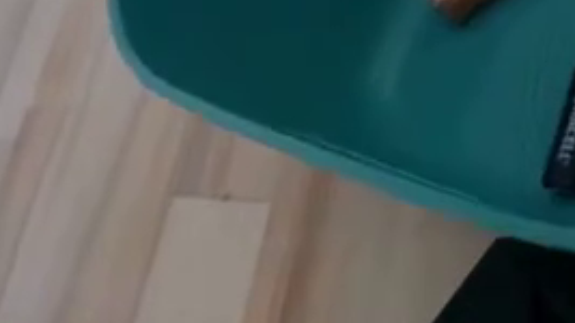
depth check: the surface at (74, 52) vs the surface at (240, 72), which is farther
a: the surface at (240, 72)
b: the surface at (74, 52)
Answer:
b: the surface at (74, 52)
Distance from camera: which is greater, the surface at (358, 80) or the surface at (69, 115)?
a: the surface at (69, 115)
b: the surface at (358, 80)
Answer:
a: the surface at (69, 115)
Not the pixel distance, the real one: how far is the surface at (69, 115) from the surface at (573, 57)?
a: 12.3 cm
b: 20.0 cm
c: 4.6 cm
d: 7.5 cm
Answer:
b: 20.0 cm
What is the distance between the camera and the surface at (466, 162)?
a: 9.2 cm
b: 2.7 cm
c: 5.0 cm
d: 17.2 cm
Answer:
d: 17.2 cm
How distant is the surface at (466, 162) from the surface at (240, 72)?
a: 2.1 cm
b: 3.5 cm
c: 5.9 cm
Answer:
c: 5.9 cm
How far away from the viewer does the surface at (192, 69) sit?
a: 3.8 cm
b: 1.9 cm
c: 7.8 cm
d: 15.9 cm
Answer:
d: 15.9 cm
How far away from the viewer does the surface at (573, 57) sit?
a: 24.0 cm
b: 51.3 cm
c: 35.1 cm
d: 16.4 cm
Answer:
d: 16.4 cm
